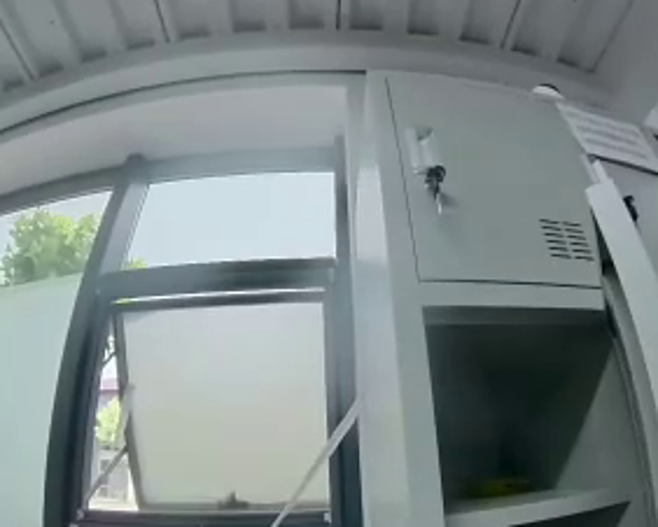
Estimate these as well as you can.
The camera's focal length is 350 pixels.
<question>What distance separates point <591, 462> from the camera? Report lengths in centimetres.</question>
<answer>34.6 cm</answer>
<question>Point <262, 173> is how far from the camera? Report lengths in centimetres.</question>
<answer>168.7 cm</answer>
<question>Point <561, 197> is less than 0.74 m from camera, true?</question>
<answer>yes</answer>
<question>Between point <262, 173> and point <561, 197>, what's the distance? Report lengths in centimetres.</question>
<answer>141.4 cm</answer>
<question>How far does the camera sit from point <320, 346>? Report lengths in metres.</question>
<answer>1.217 m</answer>
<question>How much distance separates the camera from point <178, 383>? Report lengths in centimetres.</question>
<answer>120.6 cm</answer>
